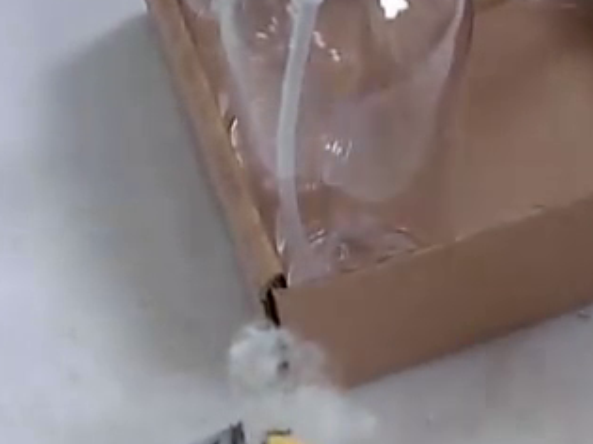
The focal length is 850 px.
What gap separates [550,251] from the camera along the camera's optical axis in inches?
7.00

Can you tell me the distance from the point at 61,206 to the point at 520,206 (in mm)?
125

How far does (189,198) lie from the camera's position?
237mm

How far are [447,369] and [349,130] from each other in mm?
70

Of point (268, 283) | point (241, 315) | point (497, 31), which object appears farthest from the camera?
point (497, 31)

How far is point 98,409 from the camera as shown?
19.8 cm

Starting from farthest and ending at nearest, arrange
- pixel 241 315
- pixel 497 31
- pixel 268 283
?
1. pixel 497 31
2. pixel 241 315
3. pixel 268 283

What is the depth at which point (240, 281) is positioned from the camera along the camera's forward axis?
21.7 cm

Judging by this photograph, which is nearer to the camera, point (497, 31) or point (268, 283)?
point (268, 283)

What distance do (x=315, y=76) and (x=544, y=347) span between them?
0.302ft

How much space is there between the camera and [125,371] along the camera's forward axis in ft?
0.668

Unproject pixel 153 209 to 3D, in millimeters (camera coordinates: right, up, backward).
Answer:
(-39, 3, -235)

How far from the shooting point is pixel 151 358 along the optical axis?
0.205m

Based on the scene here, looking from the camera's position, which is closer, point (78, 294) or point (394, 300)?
point (394, 300)

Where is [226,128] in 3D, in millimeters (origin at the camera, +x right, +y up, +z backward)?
(-15, 20, -187)

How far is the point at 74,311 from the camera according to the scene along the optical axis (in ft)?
0.708

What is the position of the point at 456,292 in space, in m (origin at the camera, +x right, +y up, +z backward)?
(0.034, -0.015, -0.177)

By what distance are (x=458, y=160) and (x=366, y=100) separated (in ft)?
0.284

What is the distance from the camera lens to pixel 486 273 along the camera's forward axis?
0.175 m

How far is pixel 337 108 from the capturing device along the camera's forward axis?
15.3 centimetres

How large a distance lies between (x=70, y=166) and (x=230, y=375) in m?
0.086

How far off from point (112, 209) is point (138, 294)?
0.099 ft

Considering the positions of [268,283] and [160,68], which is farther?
[160,68]
